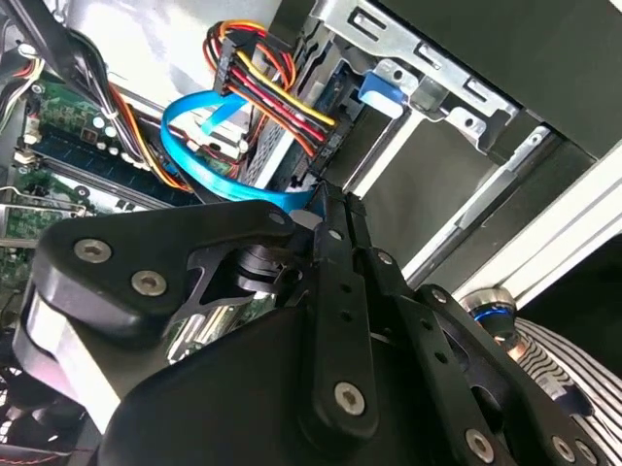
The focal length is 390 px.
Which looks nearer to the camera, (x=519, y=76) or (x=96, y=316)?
(x=96, y=316)

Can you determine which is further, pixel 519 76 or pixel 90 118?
pixel 90 118

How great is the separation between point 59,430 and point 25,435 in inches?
0.86

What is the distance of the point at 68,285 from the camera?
0.212ft

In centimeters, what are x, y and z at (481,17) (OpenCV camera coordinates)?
(5.1, -6.4, 11.4)

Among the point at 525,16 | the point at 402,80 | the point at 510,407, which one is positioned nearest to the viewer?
the point at 510,407

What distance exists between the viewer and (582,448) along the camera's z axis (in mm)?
82

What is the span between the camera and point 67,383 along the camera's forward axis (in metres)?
0.07

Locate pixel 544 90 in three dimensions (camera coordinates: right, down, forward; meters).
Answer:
(0.079, -0.047, 0.128)

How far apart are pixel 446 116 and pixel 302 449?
0.13m

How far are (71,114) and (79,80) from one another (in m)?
0.09

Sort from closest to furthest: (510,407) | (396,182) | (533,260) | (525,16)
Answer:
(510,407), (525,16), (396,182), (533,260)

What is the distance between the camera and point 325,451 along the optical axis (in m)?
0.06

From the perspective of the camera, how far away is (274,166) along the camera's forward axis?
16.9 centimetres

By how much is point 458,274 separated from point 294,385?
0.429 feet

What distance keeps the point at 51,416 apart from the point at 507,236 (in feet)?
1.19

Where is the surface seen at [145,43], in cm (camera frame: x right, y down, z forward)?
(-11.5, -13.3, 26.9)

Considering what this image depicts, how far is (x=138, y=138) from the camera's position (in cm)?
23.6

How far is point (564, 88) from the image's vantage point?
128mm

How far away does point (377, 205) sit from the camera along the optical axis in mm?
282

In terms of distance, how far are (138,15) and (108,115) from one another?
0.09m

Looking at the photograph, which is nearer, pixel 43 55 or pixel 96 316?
pixel 96 316

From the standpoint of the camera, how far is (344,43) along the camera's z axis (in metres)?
0.15
